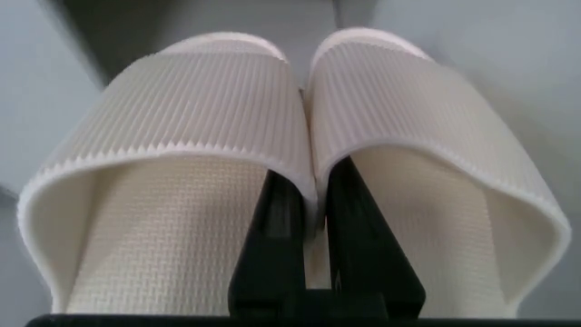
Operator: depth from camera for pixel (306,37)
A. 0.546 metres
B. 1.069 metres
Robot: A. 0.546 metres
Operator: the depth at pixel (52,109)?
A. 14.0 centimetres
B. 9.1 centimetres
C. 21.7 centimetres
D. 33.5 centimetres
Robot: D. 33.5 centimetres
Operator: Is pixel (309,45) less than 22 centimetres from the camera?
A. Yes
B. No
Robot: B. No
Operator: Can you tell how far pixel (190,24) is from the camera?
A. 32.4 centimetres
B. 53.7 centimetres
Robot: B. 53.7 centimetres
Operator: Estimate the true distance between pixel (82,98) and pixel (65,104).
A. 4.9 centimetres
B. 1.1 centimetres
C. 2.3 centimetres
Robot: C. 2.3 centimetres
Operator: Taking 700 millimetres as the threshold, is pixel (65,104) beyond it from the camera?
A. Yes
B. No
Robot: B. No
